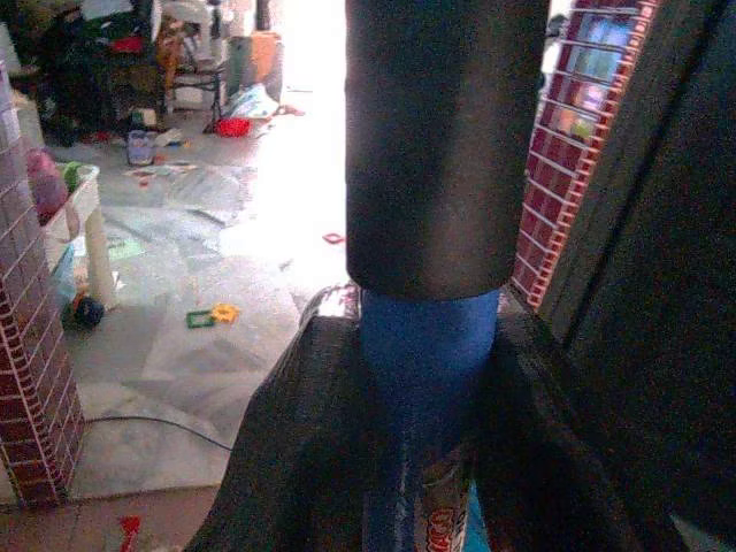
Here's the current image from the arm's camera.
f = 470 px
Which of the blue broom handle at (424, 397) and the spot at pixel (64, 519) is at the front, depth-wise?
the blue broom handle at (424, 397)
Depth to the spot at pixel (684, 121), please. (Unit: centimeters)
74.6 cm
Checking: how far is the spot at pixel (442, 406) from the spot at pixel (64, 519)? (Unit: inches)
40.7 in
